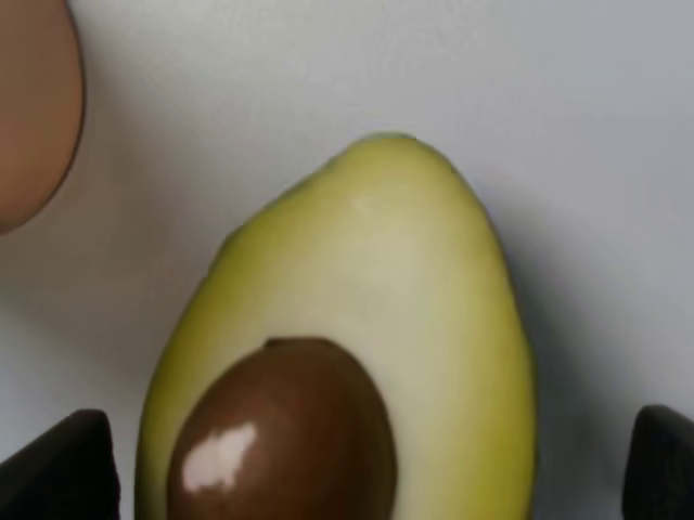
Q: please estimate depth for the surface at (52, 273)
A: 138 mm
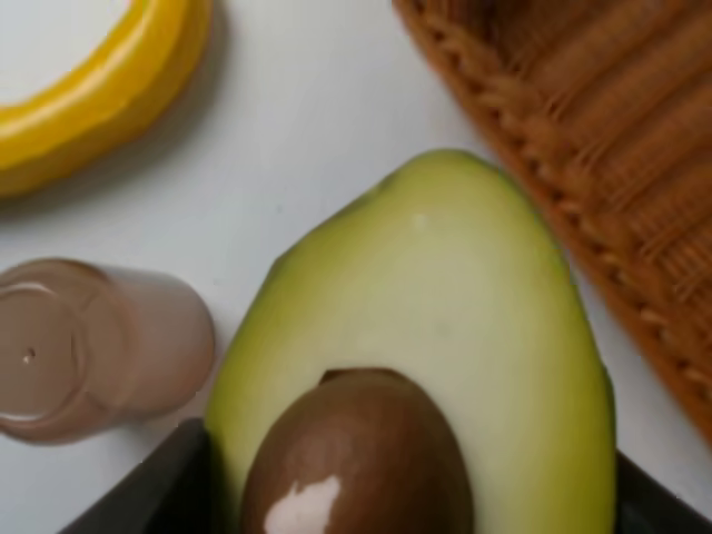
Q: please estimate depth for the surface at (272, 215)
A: 305 mm
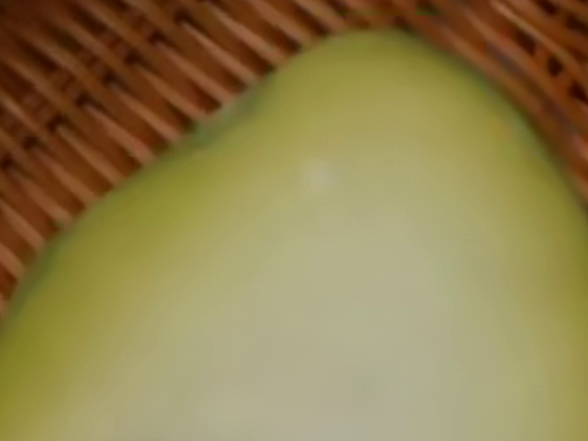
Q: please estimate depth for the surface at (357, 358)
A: 96 mm
